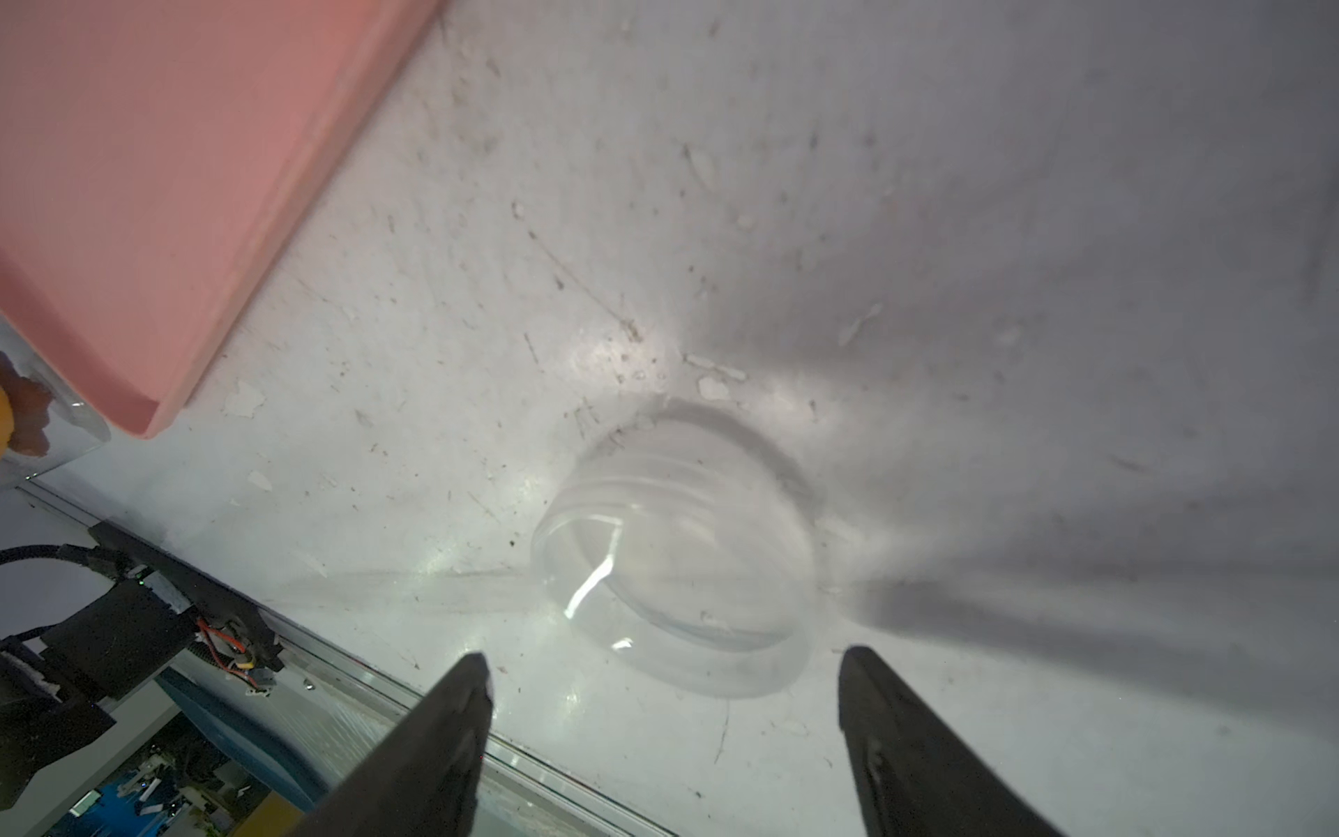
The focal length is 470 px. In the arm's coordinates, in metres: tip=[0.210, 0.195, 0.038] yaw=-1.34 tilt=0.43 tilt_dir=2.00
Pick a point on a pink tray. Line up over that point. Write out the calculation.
Pink tray: pixel (183, 114)
Where the gripper would land: (708, 574)
Error right in the picture: about -0.126 m
Error up in the picture: about 0.090 m
Picture right, in the arm's axes = (cos(yaw), sin(yaw)) = (cos(-1.34), sin(-1.34)) = (0.229, -0.973)
Picture up, in the arm's axes = (-sin(yaw), cos(yaw)) = (0.973, 0.229)
Move = error right * picture right + error up * picture up = -0.126 * (0.229, -0.973) + 0.090 * (0.973, 0.229) = (0.059, 0.143) m
Goal = tip + move = (0.210, 0.195) + (0.059, 0.143) = (0.269, 0.338) m
Distance to move = sqrt(0.059^2 + 0.143^2) = 0.155 m
Lined up before the move (within 0.02 m)? 0.155 >= 0.02, so no
